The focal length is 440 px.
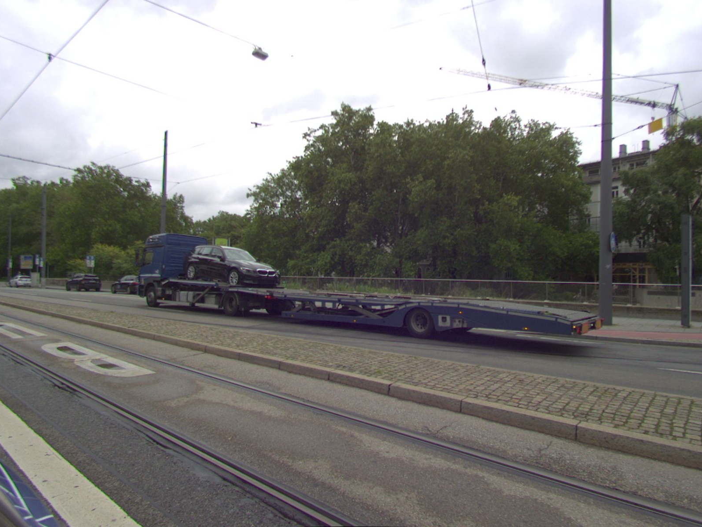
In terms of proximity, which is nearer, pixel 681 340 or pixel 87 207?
pixel 681 340

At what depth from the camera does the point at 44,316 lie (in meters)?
14.7

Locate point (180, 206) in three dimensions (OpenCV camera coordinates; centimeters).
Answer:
(-3040, -983, 7819)

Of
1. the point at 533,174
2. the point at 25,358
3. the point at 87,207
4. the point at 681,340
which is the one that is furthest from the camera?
the point at 87,207

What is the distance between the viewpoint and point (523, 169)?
5038cm

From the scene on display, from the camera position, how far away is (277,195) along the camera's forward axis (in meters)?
69.8

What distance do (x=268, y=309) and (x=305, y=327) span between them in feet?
8.34

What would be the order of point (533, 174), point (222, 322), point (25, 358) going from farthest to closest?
1. point (533, 174)
2. point (222, 322)
3. point (25, 358)

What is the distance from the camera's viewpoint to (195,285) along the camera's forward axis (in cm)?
1613

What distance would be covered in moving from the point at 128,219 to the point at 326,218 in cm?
3485

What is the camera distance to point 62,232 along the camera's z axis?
227 ft

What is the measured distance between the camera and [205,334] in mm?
9510

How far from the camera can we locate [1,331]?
1082 cm

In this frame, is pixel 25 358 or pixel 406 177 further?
pixel 406 177

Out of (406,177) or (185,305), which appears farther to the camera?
(406,177)

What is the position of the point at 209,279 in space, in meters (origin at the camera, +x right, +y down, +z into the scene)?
(-5.10, 0.56, 15.80)

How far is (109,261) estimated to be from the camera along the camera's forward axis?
4751cm

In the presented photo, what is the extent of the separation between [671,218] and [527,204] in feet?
51.9

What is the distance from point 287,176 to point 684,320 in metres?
56.1

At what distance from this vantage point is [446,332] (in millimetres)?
9841

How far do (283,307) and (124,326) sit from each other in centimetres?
512

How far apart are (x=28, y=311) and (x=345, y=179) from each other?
40.1m

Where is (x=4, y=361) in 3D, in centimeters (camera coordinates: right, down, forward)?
(-566, 155, 723)
